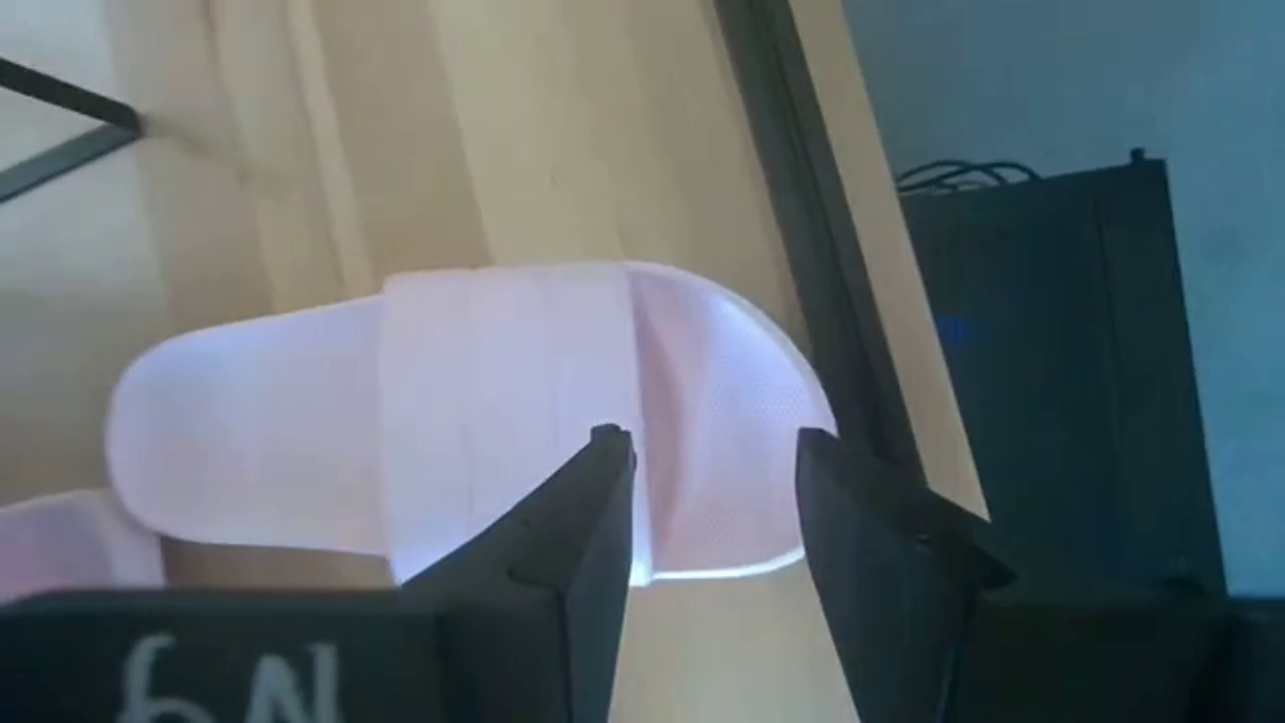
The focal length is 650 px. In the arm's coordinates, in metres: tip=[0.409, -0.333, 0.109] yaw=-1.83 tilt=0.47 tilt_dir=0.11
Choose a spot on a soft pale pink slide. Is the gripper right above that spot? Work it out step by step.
Soft pale pink slide: pixel (346, 428)
Where the gripper would land: (723, 443)
Gap right in the picture ≈ -0.129 m
Gap up in the picture ≈ 0.002 m
Picture right, in the arm's axes = (cos(yaw), sin(yaw)) = (cos(-1.83), sin(-1.83)) = (-0.256, -0.967)
Picture up, in the arm's axes = (-sin(yaw), cos(yaw)) = (0.967, -0.256)
Move = gap right × picture right + gap up × picture up = -0.129 × (-0.256, -0.967) + 0.002 × (0.967, -0.256) = (0.035, 0.124) m
Goal = tip + move = (0.409, -0.333) + (0.035, 0.124) = (0.444, -0.209) m
Length of the move = √(0.035² + 0.124²) = 0.129 m
Lined up (within 0.02 m)? 0.129 ≥ 0.02, so no
